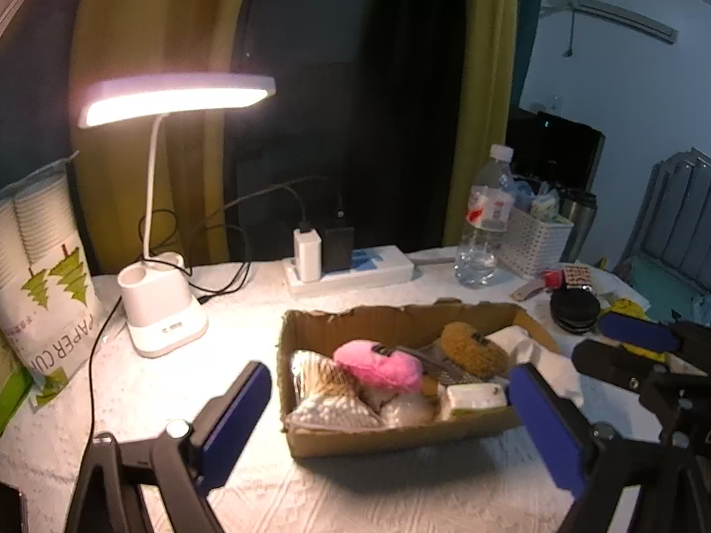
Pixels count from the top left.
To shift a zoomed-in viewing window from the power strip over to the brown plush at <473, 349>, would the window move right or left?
Right.
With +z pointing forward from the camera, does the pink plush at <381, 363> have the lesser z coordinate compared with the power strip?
Yes.
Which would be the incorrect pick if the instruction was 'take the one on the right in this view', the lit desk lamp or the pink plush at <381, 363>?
The lit desk lamp.
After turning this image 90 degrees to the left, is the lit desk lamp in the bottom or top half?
Bottom.
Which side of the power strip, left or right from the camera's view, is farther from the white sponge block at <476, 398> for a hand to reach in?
Left.
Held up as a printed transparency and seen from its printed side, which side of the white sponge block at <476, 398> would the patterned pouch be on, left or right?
Left.
